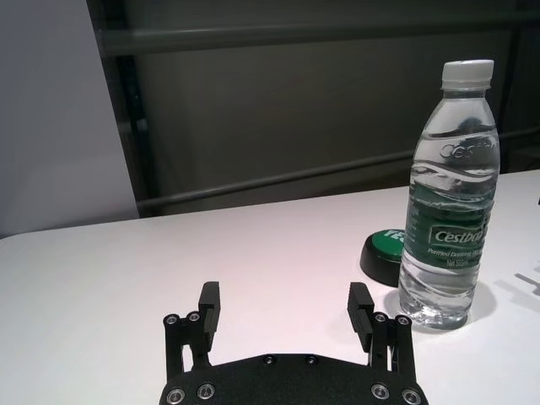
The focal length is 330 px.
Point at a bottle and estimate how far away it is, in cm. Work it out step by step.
Position in the image: (454, 235)
Opposite edges: (426, 324), (476, 60)
Size in pixels = sqrt((476 - 426)^2 + (324 - 60)^2) = 269 px
Real size ≈ 22.8 cm
Depth = focal length * real size / size in pixels = 330 * 22.8 / 269 = 28.0 cm
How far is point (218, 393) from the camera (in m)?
0.095
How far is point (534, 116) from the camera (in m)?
1.080
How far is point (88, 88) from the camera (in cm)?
53.5
